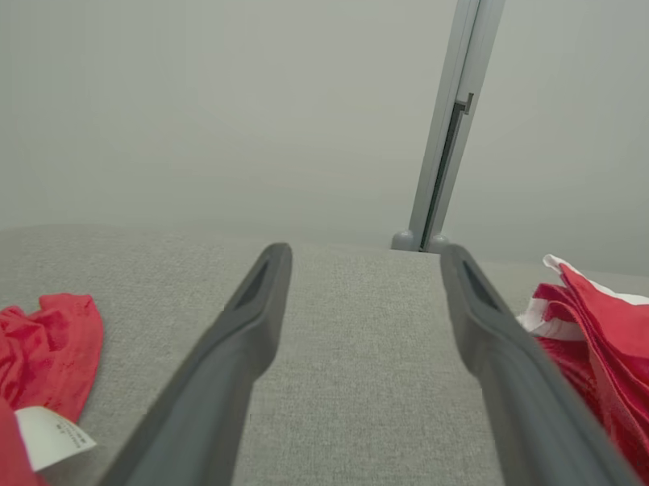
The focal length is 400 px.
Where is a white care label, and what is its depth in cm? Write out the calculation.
Position in the image: (54, 438)
Opposite edges: (43, 407), (65, 458)
Span in pixels = √((65 − 43)² + (458 − 407)²) = 56 px
Physical span ≈ 2.5 cm
Distance = focal length × physical span / span in pixels = 400 × 2.5 / 56 = 17.9 cm
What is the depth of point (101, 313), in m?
0.29
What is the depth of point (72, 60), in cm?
61.7
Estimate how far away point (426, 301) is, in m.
0.35
